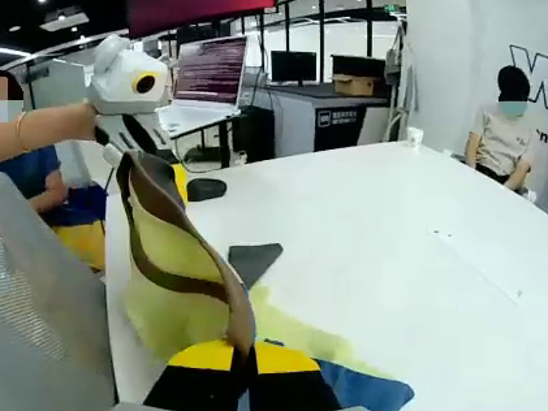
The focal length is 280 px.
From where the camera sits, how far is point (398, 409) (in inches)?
7.86

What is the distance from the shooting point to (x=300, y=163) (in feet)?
2.59

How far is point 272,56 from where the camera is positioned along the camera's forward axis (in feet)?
8.32

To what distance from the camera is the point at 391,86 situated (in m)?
2.29

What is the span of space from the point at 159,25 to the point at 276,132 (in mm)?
2004

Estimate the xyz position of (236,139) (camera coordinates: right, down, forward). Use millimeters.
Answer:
(-388, -699, 2845)

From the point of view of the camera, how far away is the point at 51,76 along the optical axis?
12.129 feet

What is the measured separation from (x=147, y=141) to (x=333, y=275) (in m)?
0.31

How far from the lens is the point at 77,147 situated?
99.1cm

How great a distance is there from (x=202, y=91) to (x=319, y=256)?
0.69 metres

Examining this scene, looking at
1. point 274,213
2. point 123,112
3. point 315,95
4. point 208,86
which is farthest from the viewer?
point 315,95

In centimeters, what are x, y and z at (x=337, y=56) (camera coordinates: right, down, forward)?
(92.4, -199.4, 326.6)

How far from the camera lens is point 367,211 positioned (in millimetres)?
565

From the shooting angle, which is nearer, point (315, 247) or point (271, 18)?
point (315, 247)

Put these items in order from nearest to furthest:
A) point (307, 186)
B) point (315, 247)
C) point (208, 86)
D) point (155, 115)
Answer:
point (155, 115) → point (315, 247) → point (307, 186) → point (208, 86)

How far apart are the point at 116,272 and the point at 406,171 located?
2.645 ft

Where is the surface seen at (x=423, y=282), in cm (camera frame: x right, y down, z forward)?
(24.3, 11.8, 38.1)

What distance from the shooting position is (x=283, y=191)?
2.053 feet

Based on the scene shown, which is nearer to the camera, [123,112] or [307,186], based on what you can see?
[123,112]

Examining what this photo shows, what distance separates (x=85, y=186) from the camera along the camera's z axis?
103.1cm

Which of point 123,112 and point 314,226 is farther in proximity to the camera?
point 314,226

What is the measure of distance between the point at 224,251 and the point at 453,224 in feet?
1.65

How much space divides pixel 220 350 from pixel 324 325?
255 mm
